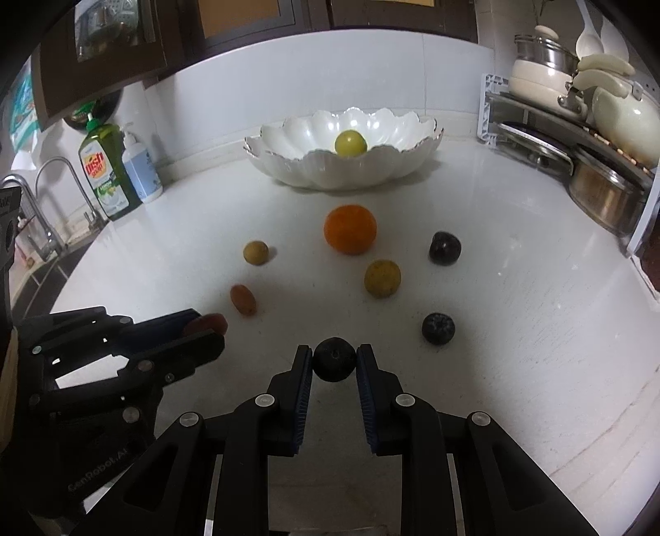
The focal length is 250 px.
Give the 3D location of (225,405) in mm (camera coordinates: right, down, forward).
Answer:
(-70, 79, 140)

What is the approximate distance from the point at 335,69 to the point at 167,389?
0.553m

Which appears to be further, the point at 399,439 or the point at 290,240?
the point at 290,240

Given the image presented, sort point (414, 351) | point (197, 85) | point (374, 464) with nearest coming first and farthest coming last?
1. point (374, 464)
2. point (414, 351)
3. point (197, 85)

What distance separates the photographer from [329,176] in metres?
0.256

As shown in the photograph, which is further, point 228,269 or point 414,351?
point 228,269

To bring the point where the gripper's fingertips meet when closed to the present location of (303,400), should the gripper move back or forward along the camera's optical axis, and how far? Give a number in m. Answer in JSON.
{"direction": "back", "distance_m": 0.042}

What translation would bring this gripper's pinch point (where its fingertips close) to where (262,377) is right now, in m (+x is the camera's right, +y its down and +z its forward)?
(-0.048, 0.024, 0.023)

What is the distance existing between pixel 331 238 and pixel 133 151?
0.471m

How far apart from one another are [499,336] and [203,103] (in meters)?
0.602

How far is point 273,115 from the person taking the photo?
423 mm

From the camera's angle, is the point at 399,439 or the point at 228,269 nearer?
the point at 399,439

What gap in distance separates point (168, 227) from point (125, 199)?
0.239 metres

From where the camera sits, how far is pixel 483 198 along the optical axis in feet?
0.890

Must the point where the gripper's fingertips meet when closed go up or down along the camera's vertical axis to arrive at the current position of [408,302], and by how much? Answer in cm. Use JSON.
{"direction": "up", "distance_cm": 2.3}

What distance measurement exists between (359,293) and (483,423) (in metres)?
0.137

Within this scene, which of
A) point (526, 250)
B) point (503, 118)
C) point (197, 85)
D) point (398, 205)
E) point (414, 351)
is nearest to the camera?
point (414, 351)

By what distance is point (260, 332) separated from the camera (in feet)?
0.581

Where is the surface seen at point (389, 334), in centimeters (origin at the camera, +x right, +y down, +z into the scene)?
(3.7, 3.4, 16.4)

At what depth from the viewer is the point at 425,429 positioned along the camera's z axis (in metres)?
0.063

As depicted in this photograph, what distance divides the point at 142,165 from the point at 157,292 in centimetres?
34.5

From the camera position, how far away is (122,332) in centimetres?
9.5

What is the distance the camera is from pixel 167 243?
0.932 ft

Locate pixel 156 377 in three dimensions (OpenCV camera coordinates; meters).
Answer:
(-0.075, 0.040, 0.083)

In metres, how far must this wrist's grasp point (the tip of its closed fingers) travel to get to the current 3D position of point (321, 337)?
0.041

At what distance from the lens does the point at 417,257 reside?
211mm

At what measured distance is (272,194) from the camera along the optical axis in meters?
0.323
